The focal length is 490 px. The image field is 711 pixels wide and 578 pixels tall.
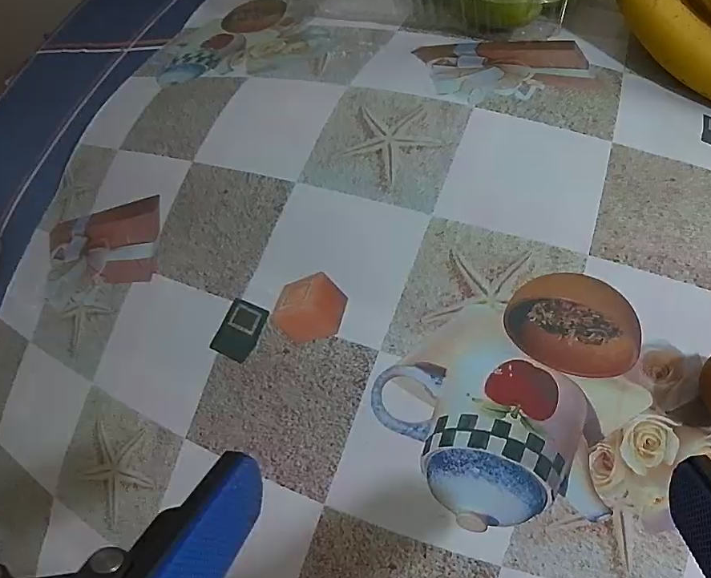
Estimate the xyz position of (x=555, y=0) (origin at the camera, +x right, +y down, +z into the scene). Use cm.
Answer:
(9.4, -15.2, 20.8)

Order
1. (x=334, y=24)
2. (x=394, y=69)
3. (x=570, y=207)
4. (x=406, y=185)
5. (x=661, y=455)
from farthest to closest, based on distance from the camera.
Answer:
(x=334, y=24)
(x=394, y=69)
(x=406, y=185)
(x=570, y=207)
(x=661, y=455)

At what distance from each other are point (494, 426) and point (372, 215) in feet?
0.33

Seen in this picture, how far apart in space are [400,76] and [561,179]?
104mm

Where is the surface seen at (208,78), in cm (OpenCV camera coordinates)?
(-9.7, -12.9, 27.9)

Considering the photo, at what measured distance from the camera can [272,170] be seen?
23.3 centimetres

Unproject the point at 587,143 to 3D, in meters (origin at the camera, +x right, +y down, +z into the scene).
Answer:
(0.102, -0.068, 0.199)

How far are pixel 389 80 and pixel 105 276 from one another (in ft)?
0.59

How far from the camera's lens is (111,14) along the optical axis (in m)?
0.40

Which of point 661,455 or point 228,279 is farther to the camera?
point 228,279

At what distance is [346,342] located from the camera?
0.625ft

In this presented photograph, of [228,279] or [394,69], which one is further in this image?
[394,69]

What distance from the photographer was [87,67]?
0.35 m

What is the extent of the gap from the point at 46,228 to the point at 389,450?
257 mm

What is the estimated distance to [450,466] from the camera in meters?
0.16

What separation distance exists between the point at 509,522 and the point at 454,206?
0.416 ft

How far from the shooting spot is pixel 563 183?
193 millimetres

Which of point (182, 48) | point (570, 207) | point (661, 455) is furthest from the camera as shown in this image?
point (182, 48)

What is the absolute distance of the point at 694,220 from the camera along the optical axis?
0.560 ft

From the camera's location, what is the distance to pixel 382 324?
0.19 metres

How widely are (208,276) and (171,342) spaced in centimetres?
3.4

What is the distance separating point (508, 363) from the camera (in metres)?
0.17

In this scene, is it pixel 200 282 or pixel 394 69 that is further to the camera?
pixel 394 69
